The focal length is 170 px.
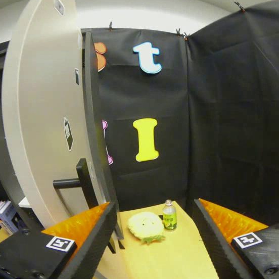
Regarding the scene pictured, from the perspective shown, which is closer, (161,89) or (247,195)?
(247,195)

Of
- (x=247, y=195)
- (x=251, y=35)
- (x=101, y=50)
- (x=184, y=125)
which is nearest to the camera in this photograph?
(x=251, y=35)

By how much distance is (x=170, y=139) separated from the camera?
3.298 ft

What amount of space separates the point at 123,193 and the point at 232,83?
950 millimetres

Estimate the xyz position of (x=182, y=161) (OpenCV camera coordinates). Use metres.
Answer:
(0.278, 0.171, 1.051)

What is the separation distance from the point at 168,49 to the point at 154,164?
846mm

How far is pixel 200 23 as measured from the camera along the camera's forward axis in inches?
36.62

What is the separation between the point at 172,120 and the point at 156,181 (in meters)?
0.46

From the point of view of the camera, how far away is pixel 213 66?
0.74 metres

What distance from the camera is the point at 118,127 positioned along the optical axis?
0.92m

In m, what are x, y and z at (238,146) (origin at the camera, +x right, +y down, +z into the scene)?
(0.467, 0.041, 0.683)

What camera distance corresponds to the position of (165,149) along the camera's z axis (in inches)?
39.77

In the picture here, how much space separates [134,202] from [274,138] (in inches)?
36.19

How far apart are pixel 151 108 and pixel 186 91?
270 mm

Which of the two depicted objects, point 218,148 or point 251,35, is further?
point 218,148

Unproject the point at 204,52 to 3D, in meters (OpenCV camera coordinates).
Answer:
(0.369, -0.581, 0.780)

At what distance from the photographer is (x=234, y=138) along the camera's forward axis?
703mm

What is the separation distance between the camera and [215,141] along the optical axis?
829 mm

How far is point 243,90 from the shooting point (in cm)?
60.6

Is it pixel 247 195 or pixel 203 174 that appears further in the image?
pixel 203 174

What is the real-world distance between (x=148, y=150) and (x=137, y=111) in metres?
0.28

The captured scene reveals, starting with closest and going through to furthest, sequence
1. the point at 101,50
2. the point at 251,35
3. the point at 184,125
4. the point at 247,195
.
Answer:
the point at 251,35
the point at 247,195
the point at 101,50
the point at 184,125

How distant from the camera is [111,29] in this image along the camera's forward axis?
798mm
